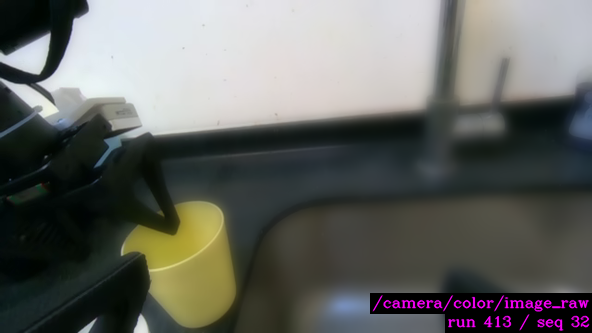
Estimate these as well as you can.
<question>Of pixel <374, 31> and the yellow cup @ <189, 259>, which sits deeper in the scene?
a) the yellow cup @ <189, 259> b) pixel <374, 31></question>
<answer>b</answer>
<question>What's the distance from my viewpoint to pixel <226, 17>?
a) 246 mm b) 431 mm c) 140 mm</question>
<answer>b</answer>
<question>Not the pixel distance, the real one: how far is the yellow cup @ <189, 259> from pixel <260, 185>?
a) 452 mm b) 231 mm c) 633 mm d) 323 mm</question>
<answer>b</answer>
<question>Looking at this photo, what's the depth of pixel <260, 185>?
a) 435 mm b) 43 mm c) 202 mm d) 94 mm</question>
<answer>a</answer>
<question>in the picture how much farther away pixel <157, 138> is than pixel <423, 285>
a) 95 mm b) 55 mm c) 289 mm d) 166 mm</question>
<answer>a</answer>
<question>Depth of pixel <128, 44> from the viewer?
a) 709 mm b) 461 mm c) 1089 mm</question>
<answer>b</answer>
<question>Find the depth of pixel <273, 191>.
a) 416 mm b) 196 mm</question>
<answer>a</answer>
